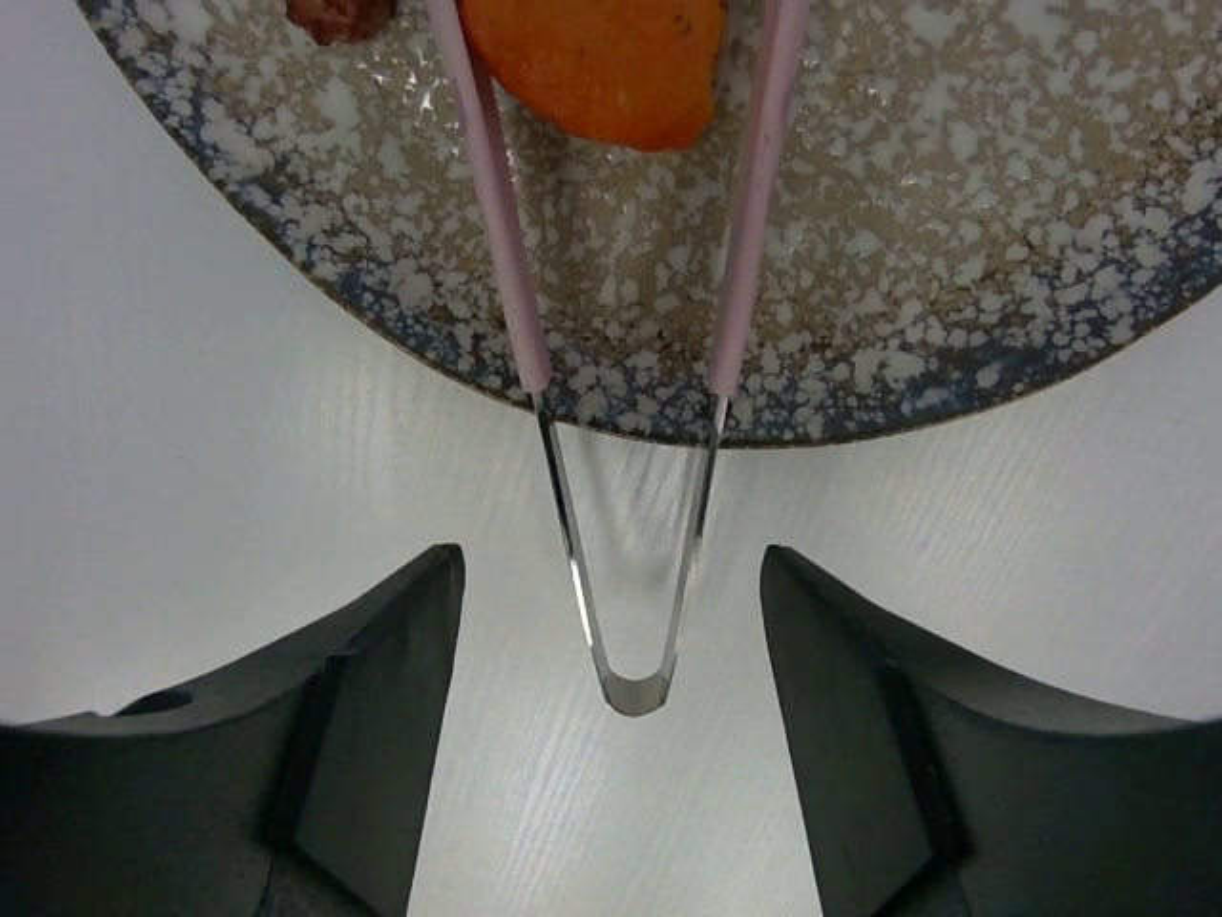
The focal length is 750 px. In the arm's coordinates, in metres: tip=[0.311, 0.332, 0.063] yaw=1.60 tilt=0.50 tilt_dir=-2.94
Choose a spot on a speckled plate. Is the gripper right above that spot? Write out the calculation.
Speckled plate: pixel (999, 209)
Going straight down, the gripper lands at: (629, 468)
Error right in the picture: about 0.079 m
Error up in the picture: about 0.065 m
Picture right, in the arm's axes = (cos(yaw), sin(yaw)) = (cos(1.60), sin(1.60)) = (-0.029, 1.000)
Picture up, in the arm's axes = (-sin(yaw), cos(yaw)) = (-1.000, -0.029)
Move = error right * picture right + error up * picture up = 0.079 * (-0.029, 1.000) + 0.065 * (-1.000, -0.029) = (-0.067, 0.077) m
New position = tip + move = (0.311, 0.332) + (-0.067, 0.077) = (0.244, 0.409) m
Distance to move = sqrt((-0.067)^2 + 0.077^2) = 0.102 m
Lined up (within 0.02 m)? 0.102 >= 0.02, so no
